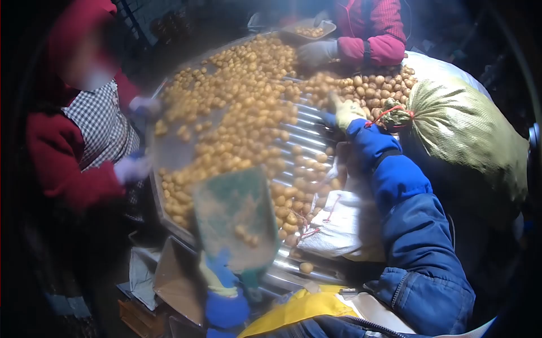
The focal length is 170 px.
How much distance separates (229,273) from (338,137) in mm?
468

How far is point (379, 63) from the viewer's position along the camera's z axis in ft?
1.351

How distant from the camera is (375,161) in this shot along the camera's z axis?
0.307 metres

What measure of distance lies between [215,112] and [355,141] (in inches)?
20.01

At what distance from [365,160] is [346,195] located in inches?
4.20

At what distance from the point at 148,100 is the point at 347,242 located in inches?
34.57

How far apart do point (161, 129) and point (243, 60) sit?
0.467 m

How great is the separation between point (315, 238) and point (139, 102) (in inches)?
31.49

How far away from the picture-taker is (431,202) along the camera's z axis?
7.06 inches

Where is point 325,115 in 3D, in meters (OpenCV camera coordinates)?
(0.152, -0.168, 0.522)

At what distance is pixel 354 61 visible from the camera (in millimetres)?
465

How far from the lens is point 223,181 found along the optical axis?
0.396 meters

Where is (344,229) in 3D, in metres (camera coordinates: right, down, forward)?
(0.155, 0.142, 0.364)

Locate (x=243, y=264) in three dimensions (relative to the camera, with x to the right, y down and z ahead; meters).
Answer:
(-0.080, 0.227, 0.357)

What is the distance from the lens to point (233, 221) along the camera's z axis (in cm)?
41.9

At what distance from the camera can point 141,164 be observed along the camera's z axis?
1.344 feet

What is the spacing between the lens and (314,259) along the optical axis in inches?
16.35

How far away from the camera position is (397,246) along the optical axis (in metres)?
0.175
